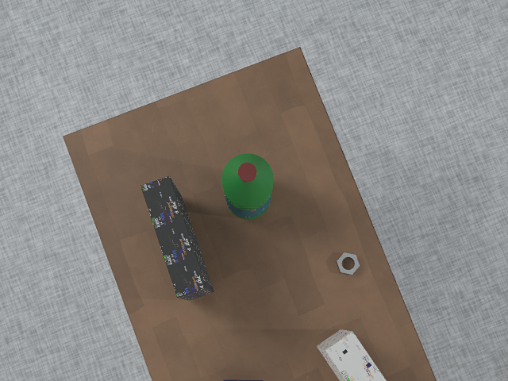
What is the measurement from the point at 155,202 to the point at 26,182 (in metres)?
1.254

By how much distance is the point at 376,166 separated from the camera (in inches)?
103.46

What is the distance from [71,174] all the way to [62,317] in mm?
414

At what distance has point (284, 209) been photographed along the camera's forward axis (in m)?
1.749

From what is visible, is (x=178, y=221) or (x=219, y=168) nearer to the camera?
(x=178, y=221)

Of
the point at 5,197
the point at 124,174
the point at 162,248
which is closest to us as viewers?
the point at 162,248

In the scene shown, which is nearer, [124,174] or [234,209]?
[234,209]

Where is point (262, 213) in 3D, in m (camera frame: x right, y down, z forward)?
(0.016, 0.045, 1.728)

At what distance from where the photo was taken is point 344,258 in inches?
67.52

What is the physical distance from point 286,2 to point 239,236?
1.161m

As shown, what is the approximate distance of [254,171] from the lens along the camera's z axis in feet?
4.737

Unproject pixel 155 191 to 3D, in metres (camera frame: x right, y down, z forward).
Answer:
(-0.160, 0.002, 1.474)

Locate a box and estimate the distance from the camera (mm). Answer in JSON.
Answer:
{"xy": [177, 239], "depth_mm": 1463}

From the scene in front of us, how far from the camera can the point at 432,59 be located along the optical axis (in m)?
2.673

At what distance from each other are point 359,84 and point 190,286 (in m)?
1.362

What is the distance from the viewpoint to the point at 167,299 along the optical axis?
1724mm

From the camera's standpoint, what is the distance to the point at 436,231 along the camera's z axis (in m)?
2.602

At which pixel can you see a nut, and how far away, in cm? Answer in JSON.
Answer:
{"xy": [355, 263], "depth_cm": 171.4}

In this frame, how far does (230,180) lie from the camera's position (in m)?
1.493
